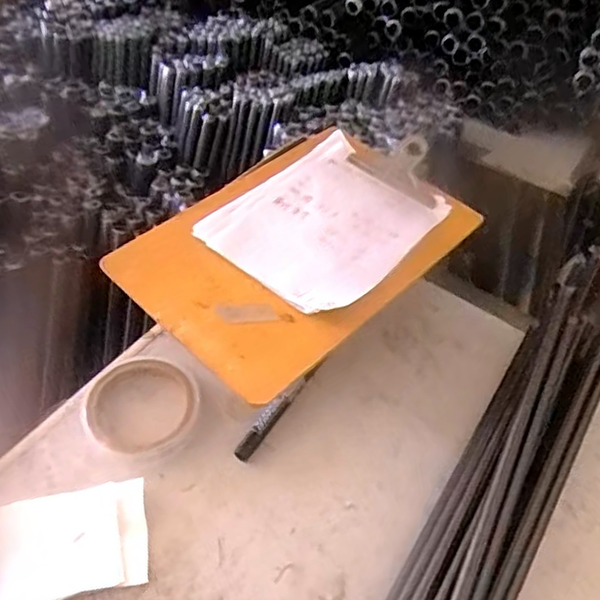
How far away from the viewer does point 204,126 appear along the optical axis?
2.707 ft

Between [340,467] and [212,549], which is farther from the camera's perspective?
[340,467]

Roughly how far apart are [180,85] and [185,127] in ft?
0.193

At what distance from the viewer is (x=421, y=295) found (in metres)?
0.608

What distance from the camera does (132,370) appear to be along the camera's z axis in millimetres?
538

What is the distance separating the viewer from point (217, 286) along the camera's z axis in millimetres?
477

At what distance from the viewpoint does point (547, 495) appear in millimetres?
446

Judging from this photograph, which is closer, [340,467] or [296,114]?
[340,467]

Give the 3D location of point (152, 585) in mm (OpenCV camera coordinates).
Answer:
(-108, 209, 434)

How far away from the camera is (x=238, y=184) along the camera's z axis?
556 millimetres

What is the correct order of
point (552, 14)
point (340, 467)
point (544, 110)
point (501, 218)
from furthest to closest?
point (501, 218) > point (544, 110) > point (552, 14) > point (340, 467)

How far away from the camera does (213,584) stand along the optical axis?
43.7cm

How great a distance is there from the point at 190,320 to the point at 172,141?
0.484 m

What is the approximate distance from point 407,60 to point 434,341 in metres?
0.468

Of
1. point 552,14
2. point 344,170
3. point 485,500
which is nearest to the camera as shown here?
point 485,500

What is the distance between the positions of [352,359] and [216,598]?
0.239 meters

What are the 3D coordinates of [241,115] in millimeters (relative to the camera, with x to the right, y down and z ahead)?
(-80, -249, 802)

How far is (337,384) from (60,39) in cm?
73.3

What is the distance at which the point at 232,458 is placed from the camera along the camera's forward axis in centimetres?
49.9

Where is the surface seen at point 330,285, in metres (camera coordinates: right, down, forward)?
(0.025, -0.012, 0.473)

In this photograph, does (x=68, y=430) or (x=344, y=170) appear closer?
(x=68, y=430)

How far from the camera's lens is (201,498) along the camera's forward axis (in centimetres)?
48.0

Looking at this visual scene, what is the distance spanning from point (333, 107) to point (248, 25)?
0.672 ft
